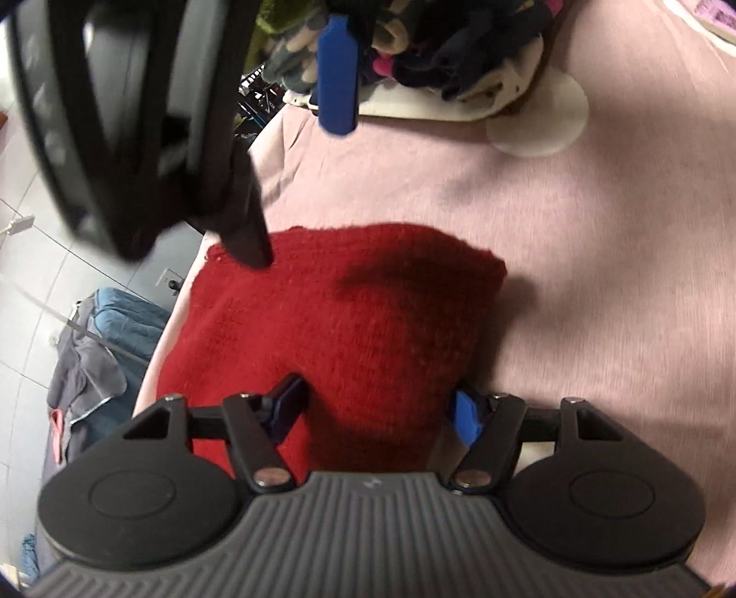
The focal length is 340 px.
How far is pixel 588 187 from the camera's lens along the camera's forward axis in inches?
4.60

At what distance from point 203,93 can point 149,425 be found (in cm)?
8.3

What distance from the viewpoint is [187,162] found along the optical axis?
62 millimetres

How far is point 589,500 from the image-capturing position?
0.155 ft

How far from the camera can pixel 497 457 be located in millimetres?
67

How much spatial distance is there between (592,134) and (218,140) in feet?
0.51

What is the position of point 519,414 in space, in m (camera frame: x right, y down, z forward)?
(0.040, 0.032, 0.084)

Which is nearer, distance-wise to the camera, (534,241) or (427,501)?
(427,501)

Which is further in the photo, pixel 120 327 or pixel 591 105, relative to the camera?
pixel 120 327

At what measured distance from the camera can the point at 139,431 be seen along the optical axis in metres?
0.07

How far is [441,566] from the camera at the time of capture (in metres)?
0.04

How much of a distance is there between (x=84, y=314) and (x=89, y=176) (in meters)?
1.17

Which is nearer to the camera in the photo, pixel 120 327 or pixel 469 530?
pixel 469 530

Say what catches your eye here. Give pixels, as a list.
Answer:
- red knitted cardigan [340,322]

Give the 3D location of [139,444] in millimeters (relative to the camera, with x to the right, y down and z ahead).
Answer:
(-54, 34, 61)

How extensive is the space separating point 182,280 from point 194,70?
55.14 inches

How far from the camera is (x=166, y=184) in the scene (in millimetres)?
61

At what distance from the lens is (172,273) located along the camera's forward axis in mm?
1209
